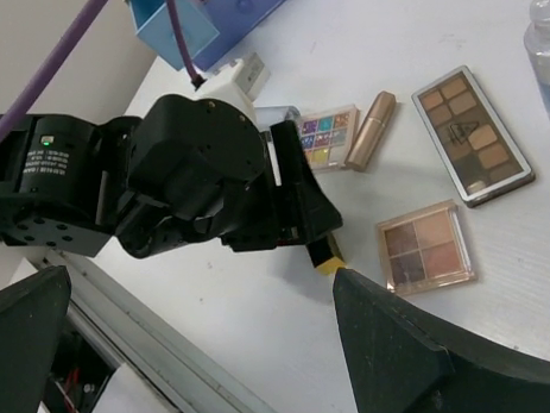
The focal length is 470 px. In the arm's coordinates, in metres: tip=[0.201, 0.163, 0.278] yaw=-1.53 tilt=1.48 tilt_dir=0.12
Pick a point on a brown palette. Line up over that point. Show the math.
Brown palette: at (487, 167)
Spot straight below the gripper: (463, 407)
Error right in the picture ~ 0.066 m
Error up in the picture ~ 0.169 m
Picture right, in the arm's axes = (cos(yaw), sin(yaw)) = (cos(-1.53), sin(-1.53)) = (0.041, -0.999)
Picture up, in the arm's axes = (-sin(yaw), cos(yaw)) = (0.999, 0.041)
Move = error right * picture right + error up * picture up = 0.066 * (0.041, -0.999) + 0.169 * (0.999, 0.041) = (0.172, -0.059) m
Goal = tip + move = (0.201, 0.163) + (0.172, -0.059) = (0.373, 0.104) m
Distance to move = sqrt(0.172**2 + (-0.059)**2) = 0.182 m
Lined up to begin with (within 0.02 m)? 0.182 >= 0.02, so no
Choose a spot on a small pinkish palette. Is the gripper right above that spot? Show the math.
Small pinkish palette: at (327, 132)
Spot straight below the gripper: (463, 407)
Error right in the picture ~ -0.061 m
Error up in the picture ~ 0.280 m
Picture right, in the arm's axes = (cos(yaw), sin(yaw)) = (cos(-1.53), sin(-1.53)) = (0.041, -0.999)
Picture up, in the arm's axes = (-sin(yaw), cos(yaw)) = (0.999, 0.041)
Move = error right * picture right + error up * picture up = -0.061 * (0.041, -0.999) + 0.280 * (0.999, 0.041) = (0.277, 0.072) m
Goal = tip + move = (0.201, 0.163) + (0.277, 0.072) = (0.478, 0.235) m
Distance to move = sqrt(0.277**2 + 0.072**2) = 0.286 m
Lined up (within 0.02 m)? 0.286 >= 0.02, so no
